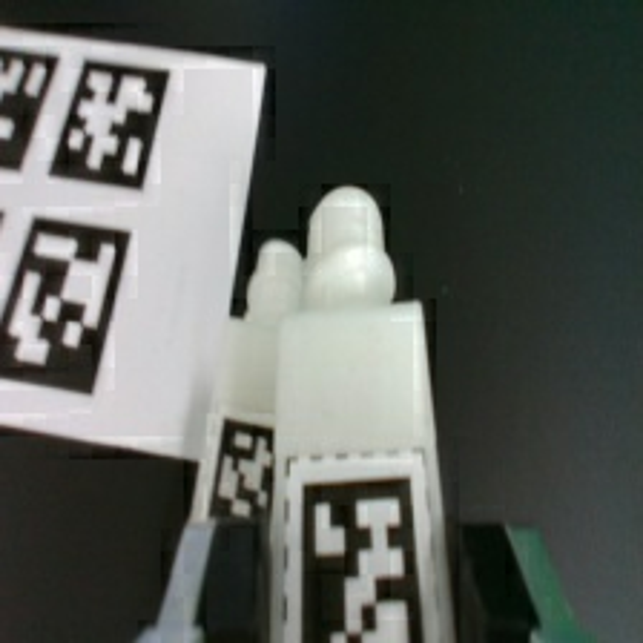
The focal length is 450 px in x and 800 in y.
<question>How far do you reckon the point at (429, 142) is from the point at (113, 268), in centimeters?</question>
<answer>Straight line: 15.3 cm.</answer>
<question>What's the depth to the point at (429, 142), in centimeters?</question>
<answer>Depth: 22.9 cm.</answer>
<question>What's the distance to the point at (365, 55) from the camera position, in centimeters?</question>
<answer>Estimated at 24.7 cm.</answer>
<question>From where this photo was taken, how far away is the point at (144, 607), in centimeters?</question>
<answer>Roughly 16.0 cm from the viewpoint.</answer>
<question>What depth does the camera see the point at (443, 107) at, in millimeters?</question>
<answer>Its depth is about 236 mm.</answer>
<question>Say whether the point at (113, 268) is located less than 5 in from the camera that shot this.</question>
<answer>No.</answer>
